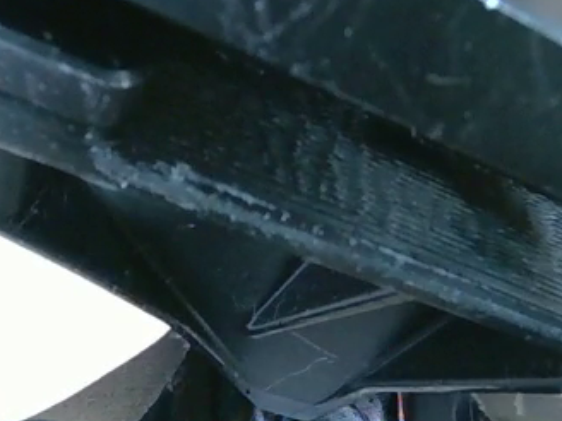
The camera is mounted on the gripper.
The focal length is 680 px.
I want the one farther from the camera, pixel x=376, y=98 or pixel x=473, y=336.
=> Pixel x=473, y=336
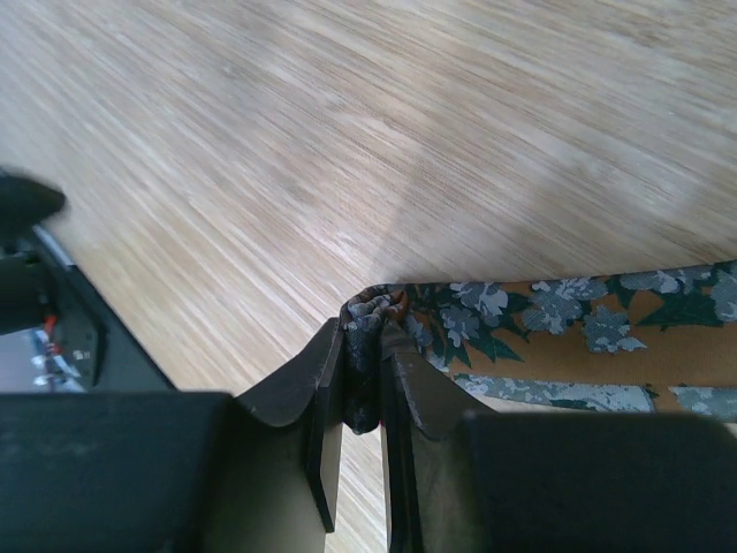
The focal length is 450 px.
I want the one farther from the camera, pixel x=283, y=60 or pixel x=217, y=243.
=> Pixel x=217, y=243
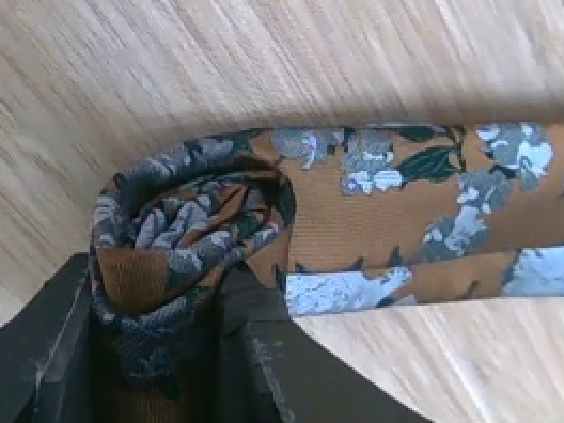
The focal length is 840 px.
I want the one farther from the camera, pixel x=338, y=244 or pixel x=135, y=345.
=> Pixel x=338, y=244
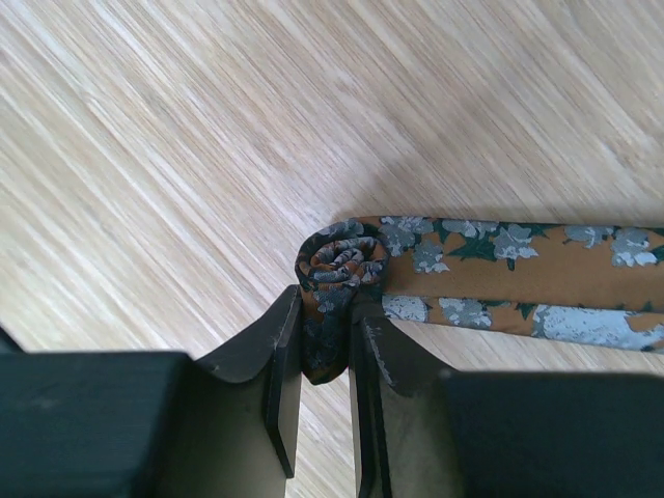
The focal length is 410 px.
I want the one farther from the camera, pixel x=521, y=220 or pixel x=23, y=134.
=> Pixel x=23, y=134
